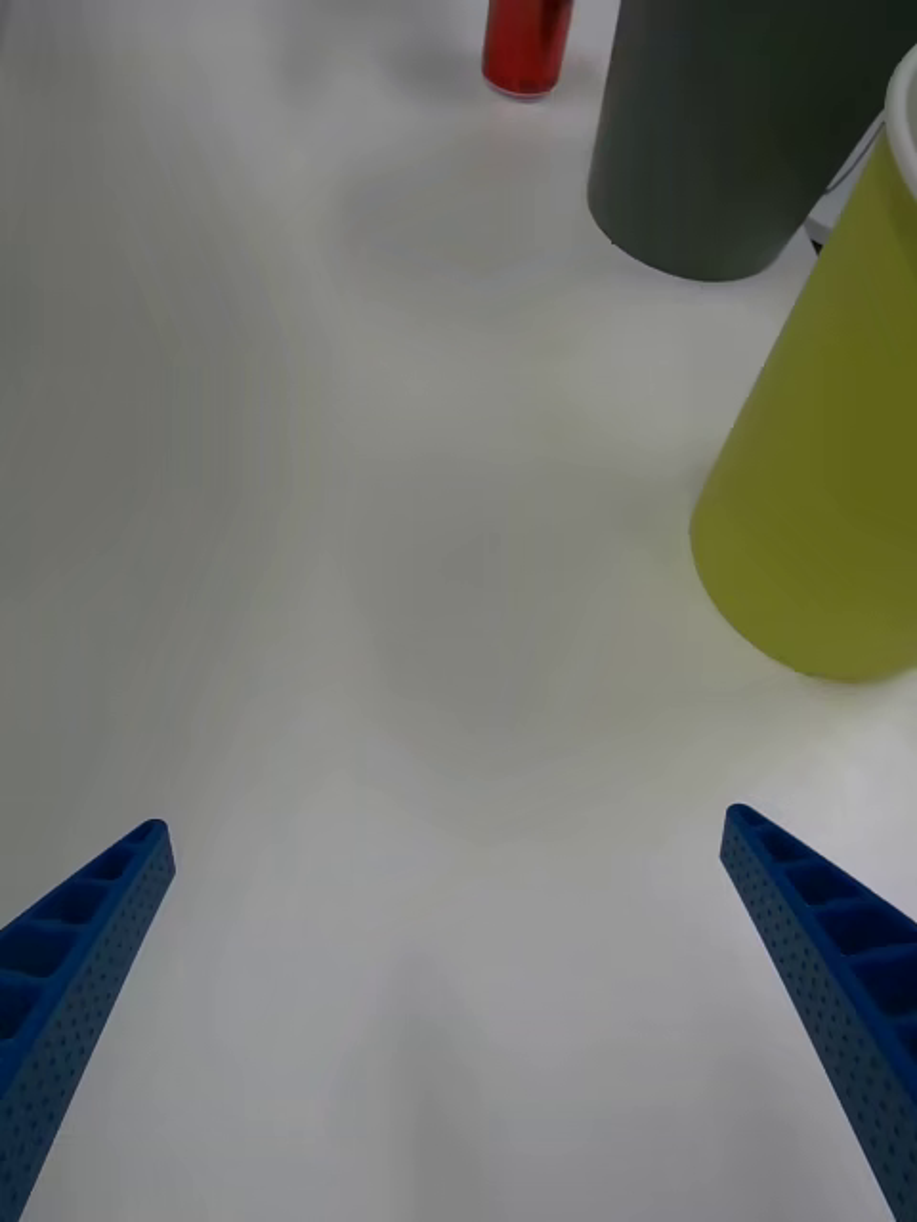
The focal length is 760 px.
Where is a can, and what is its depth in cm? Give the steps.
Location: (524, 48)
Edges: (483, 41), (564, 53)
Size in pixels = √((564 - 483)² + (53 - 41)²) = 82 px
Real size ≈ 6.7 cm
Depth = focal length · real size / size in pixels = 760 · 6.7 / 82 = 62.1 cm
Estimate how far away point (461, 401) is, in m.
0.461
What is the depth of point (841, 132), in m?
0.446
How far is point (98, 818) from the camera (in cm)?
31.6
